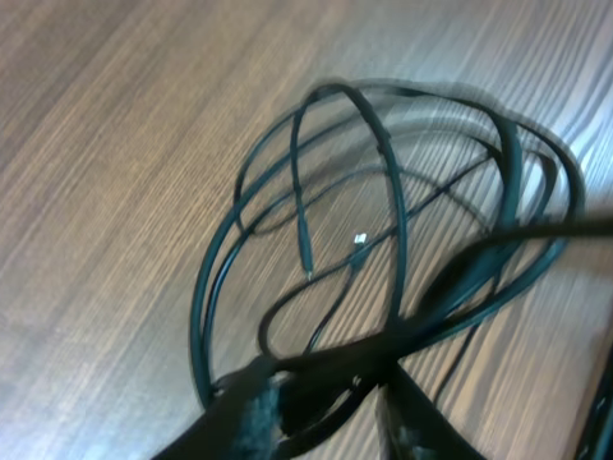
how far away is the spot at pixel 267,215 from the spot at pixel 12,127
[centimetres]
21 centimetres
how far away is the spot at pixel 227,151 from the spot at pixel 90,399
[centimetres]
21 centimetres
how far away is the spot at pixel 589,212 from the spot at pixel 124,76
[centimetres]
42 centimetres
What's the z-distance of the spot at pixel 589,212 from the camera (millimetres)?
357 millimetres
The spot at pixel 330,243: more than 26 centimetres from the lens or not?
yes
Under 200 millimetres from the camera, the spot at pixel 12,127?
no
